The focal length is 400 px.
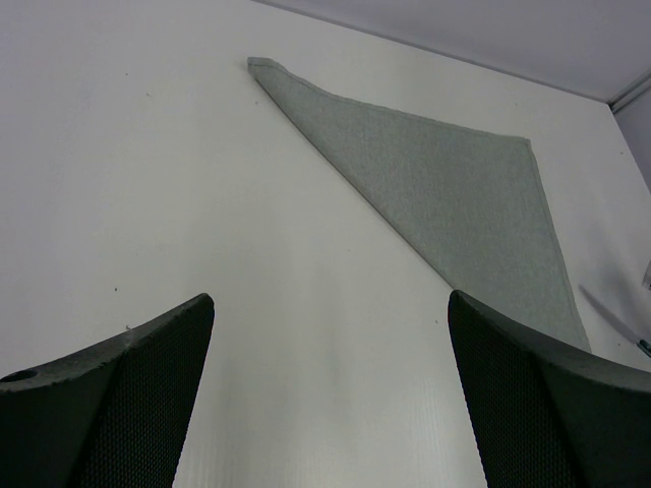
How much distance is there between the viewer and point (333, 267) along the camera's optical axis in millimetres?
451

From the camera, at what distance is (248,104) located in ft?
1.652

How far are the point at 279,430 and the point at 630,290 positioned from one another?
591 millimetres

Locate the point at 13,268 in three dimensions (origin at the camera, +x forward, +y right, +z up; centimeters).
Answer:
(34.0, -27.4, -2.0)

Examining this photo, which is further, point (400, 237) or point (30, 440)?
point (400, 237)

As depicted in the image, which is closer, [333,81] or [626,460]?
[626,460]

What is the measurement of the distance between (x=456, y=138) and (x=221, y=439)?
523 millimetres

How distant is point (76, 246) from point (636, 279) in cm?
78.3

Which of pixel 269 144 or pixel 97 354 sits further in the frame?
pixel 269 144

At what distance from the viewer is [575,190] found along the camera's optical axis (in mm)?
680

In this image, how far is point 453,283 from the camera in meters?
0.502

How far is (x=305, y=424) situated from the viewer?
0.374 metres

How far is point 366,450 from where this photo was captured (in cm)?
38.3

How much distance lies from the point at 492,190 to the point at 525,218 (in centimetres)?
6.5

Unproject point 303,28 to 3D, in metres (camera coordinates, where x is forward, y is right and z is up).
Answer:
(0.602, -0.042, 0.330)

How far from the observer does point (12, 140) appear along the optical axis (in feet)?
1.255

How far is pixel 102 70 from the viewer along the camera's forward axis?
0.449 meters
